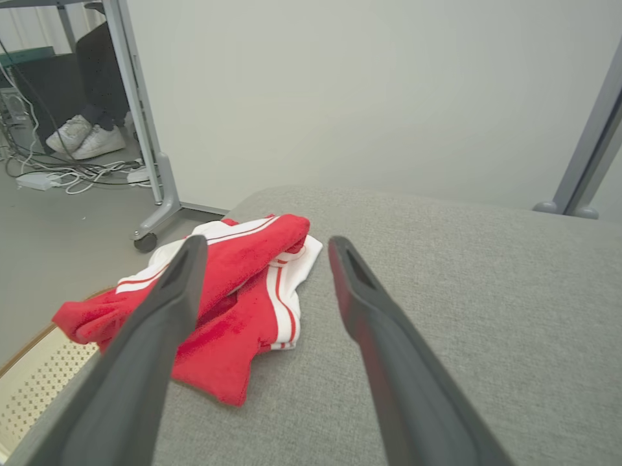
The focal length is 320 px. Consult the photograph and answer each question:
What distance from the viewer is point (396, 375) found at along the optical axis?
0.213 feet

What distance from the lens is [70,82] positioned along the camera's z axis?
55.60 inches

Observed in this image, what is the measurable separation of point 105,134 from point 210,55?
1.033 meters

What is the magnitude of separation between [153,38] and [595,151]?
0.971m

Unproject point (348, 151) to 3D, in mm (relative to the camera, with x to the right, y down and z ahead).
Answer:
(84, -187, 738)

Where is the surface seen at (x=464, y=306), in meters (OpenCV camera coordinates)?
(0.122, 0.059, 0.268)

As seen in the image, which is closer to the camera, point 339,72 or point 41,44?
point 339,72

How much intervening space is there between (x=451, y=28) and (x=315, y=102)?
28.2cm

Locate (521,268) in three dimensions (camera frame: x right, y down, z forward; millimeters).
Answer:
(192, 32, 308)

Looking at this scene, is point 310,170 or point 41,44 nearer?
point 310,170

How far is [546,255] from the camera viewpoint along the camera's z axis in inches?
12.87

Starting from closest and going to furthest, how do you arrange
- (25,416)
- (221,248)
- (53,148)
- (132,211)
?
(221,248)
(25,416)
(132,211)
(53,148)

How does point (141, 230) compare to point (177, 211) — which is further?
point (177, 211)

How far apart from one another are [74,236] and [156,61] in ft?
2.049

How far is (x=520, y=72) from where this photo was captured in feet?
1.852

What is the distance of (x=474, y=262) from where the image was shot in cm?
31.5

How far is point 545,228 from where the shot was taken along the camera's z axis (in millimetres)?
373

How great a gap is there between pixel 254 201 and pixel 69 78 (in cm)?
162.7

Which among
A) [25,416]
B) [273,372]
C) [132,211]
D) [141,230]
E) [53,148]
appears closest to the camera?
[273,372]

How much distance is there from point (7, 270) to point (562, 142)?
4.578 ft

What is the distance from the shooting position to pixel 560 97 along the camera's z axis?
567 mm

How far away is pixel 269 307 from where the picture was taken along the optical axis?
23.2 centimetres

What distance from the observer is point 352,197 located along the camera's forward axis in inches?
17.50
